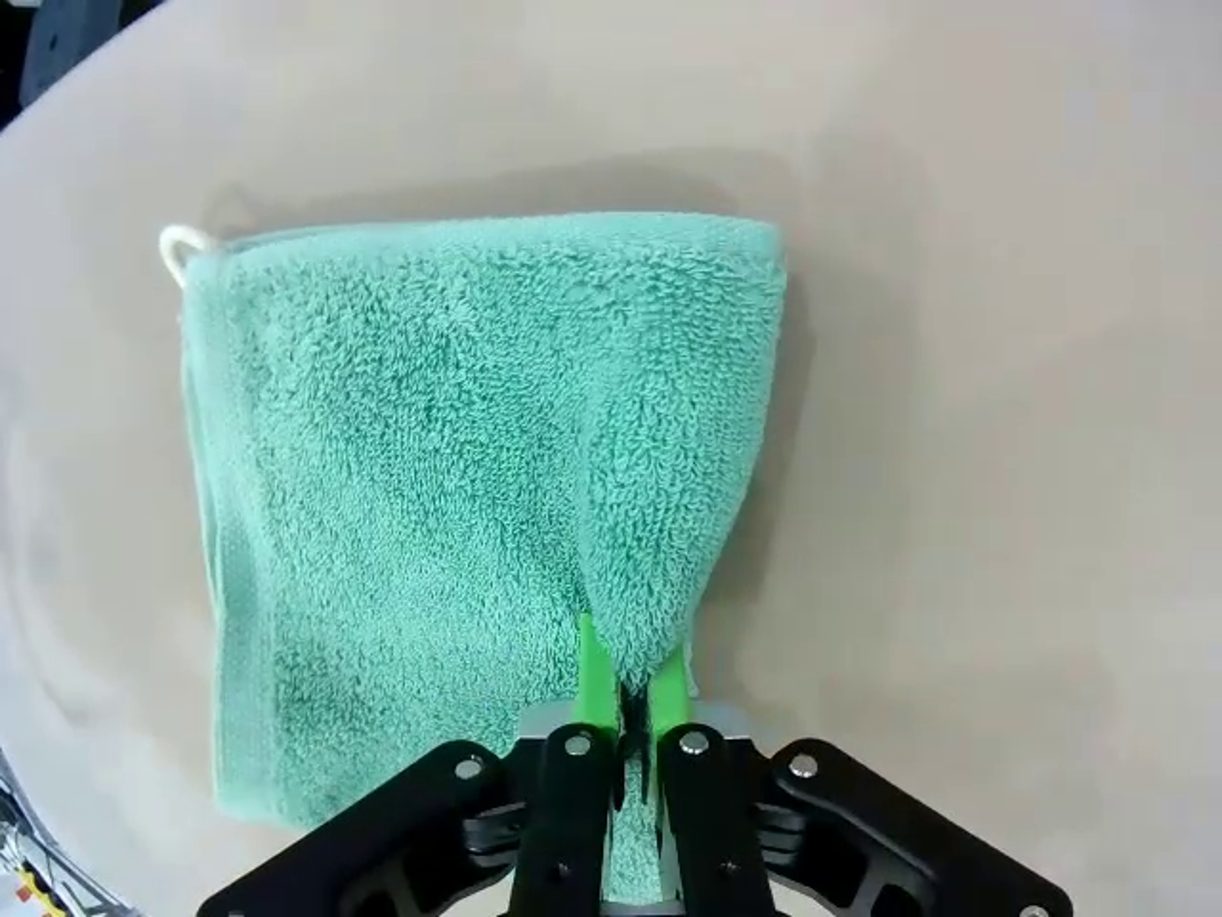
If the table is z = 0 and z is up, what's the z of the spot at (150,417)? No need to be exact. 0 centimetres
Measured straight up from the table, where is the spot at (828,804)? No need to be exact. 7 centimetres
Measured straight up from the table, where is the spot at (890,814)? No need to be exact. 7 centimetres
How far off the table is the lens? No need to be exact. 15 centimetres
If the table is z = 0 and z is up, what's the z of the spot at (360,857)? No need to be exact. 10 centimetres
